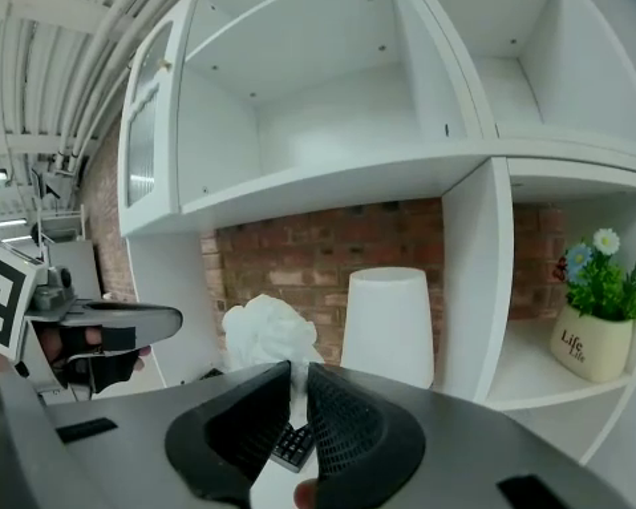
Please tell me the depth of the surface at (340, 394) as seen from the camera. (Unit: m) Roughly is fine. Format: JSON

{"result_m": 0.08}

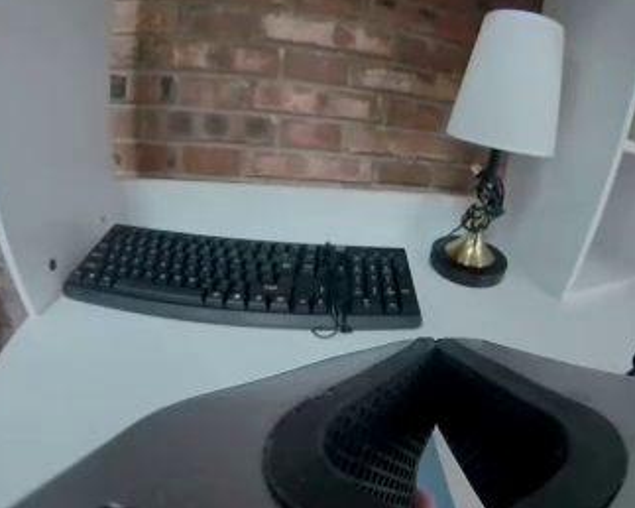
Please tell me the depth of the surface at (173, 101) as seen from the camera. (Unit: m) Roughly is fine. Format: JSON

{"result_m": 0.48}

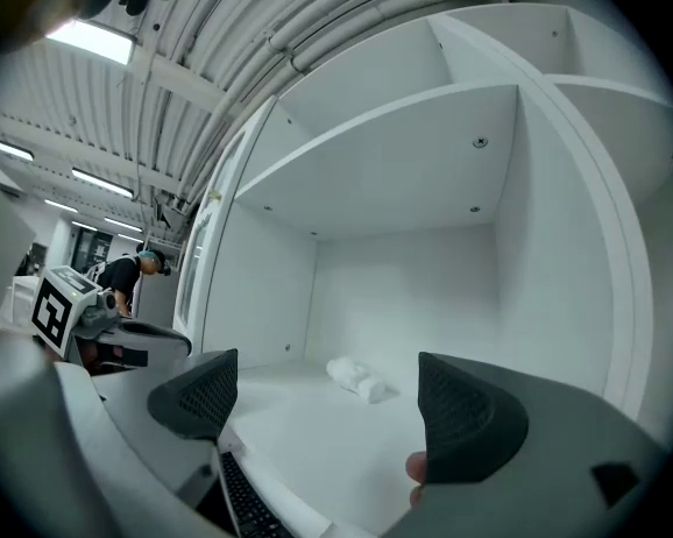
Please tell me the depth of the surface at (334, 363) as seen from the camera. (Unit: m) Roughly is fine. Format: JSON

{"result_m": 0.30}

